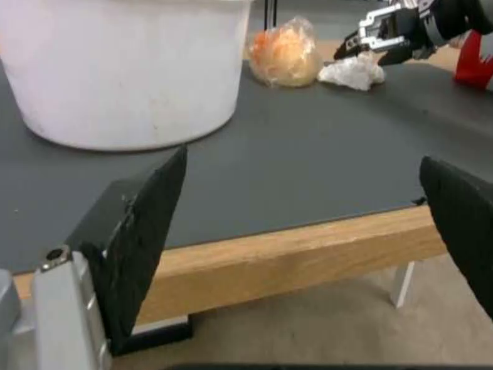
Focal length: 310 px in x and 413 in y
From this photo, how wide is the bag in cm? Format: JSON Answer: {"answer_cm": 9.3}
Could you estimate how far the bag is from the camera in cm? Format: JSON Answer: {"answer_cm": 39.2}
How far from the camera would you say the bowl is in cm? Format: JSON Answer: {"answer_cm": 19.3}
